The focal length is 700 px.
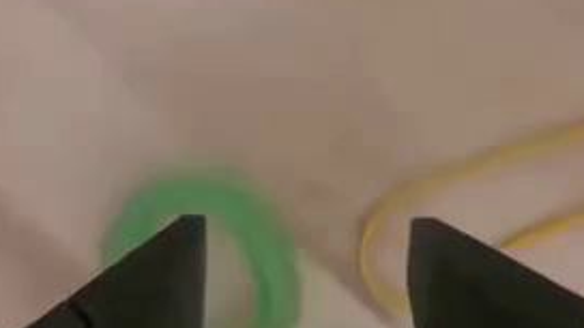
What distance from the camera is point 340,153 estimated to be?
0.162 metres

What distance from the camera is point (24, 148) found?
16.2 cm

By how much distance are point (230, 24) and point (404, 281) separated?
2.88 inches

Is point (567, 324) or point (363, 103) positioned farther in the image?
point (363, 103)

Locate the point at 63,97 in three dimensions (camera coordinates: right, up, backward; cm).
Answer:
(-5.4, 1.6, -16.0)

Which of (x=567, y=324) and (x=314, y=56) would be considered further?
(x=314, y=56)

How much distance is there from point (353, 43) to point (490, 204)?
0.049m

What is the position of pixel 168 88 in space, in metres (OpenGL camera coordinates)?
(-0.029, 0.017, -0.159)

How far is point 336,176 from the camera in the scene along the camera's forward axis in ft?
0.535

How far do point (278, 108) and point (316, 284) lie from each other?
4.3 centimetres

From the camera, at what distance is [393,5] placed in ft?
0.507

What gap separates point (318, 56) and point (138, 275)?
3.45 inches

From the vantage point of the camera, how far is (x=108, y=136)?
16.2 centimetres

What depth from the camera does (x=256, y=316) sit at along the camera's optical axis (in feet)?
0.561

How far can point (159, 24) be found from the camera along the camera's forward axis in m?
0.156

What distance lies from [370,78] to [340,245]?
4.0cm

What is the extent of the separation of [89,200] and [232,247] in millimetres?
36

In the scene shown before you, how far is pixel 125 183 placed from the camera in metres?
0.164

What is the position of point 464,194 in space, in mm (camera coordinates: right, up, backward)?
(40, -7, -164)

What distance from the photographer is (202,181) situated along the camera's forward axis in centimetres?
16.4

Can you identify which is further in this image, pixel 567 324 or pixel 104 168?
pixel 104 168
